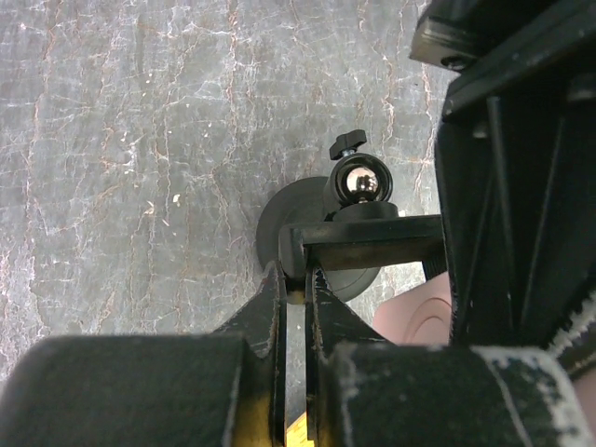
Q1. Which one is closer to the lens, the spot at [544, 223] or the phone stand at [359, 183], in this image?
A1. The spot at [544, 223]

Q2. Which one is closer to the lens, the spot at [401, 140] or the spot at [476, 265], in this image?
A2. The spot at [476, 265]

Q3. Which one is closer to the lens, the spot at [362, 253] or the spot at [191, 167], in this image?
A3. The spot at [362, 253]

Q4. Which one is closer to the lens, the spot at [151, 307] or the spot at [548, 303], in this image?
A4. The spot at [548, 303]

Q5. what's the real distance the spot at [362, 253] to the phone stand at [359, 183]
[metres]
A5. 0.034 metres

